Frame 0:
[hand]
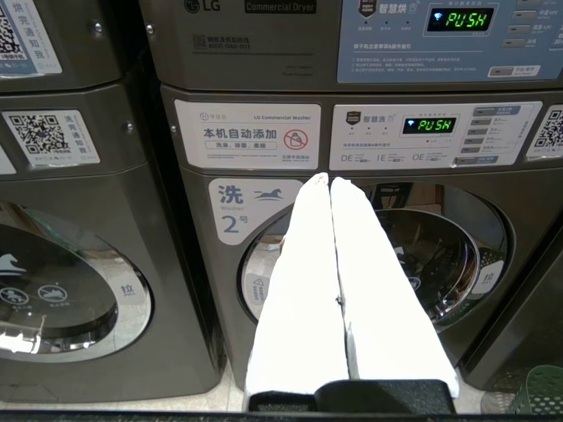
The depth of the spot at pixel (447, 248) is 72.6 cm.
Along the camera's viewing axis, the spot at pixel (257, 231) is 65.7 cm out.
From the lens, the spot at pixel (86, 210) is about 62.4 cm away.
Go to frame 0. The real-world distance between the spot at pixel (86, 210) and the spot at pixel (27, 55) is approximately 25.0 cm.
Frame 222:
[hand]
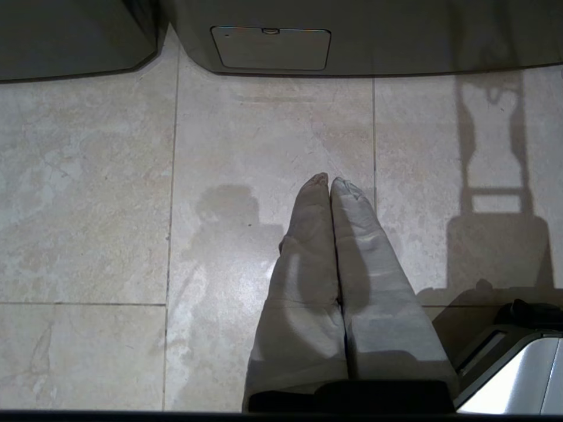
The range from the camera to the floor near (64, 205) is 64.7 cm.
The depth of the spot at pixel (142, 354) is 62.1 cm.
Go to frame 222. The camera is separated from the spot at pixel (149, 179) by 64.8 cm.
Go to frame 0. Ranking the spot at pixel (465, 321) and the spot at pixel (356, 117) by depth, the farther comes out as the spot at pixel (465, 321).
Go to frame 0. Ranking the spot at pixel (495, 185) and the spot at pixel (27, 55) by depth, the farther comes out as the spot at pixel (495, 185).
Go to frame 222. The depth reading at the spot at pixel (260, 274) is 62.7 cm.
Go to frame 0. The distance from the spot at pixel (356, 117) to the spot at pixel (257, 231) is 25.9 cm.
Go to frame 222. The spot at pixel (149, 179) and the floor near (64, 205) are 14.6 cm apart.
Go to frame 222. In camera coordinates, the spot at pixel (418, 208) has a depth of 63.0 cm.
